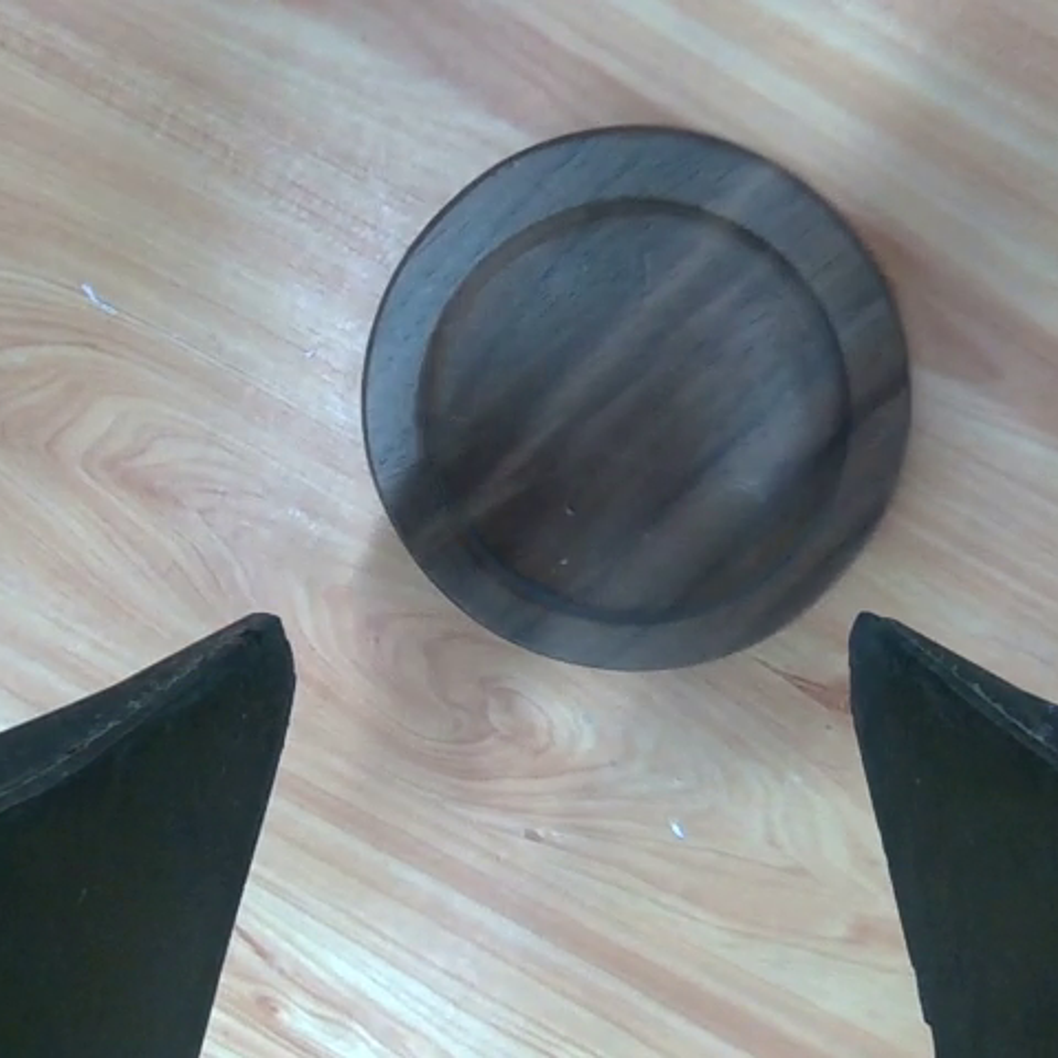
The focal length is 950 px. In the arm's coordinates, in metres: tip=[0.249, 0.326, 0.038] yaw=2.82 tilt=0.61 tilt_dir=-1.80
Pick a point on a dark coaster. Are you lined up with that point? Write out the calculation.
Dark coaster: pixel (638, 380)
Going straight down, the gripper lands at: (546, 601)
Gap right in the image ≈ 0.017 m
Gap up in the image ≈ 0.038 m
Image right, in the arm's axes = (cos(yaw), sin(yaw)) = (cos(2.82), sin(2.82)) = (-0.949, 0.316)
Image up, in the arm's axes = (-sin(yaw), cos(yaw)) = (-0.316, -0.949)
Move = gap right × image right + gap up × image up = 0.017 × (-0.949, 0.316) + 0.038 × (-0.316, -0.949) = (-0.028, -0.031) m
Goal = tip + move = (0.249, 0.326) + (-0.028, -0.031) = (0.221, 0.295) m
Distance to move = √((-0.028)² + (-0.031)²) = 0.042 m
Lined up (within 0.02 m)? 0.042 ≥ 0.02, so no
